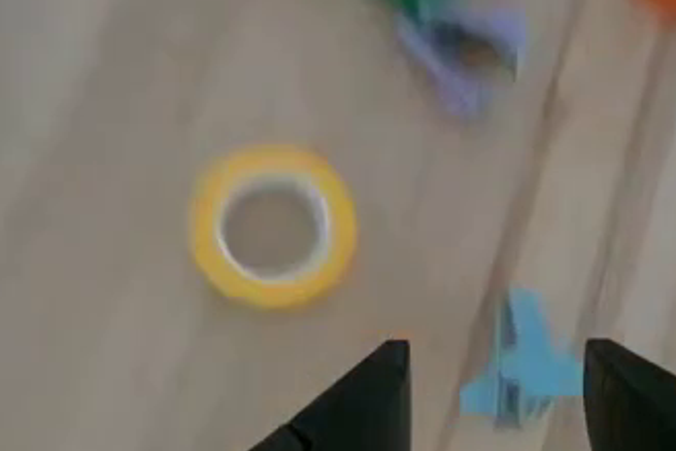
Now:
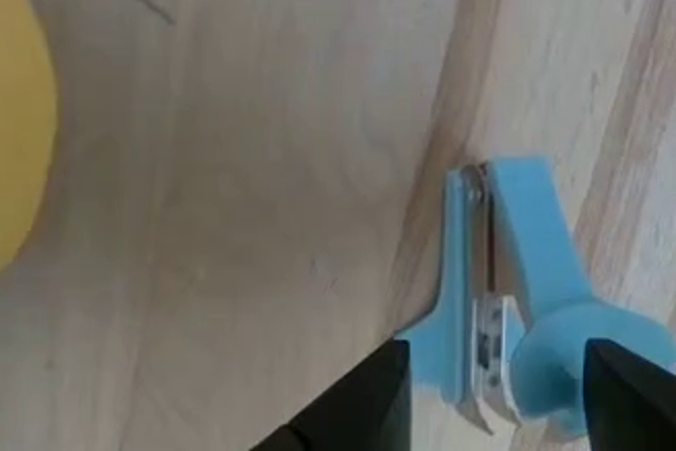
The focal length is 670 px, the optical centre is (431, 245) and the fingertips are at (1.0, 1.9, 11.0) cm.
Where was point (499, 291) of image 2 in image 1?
[510, 347]
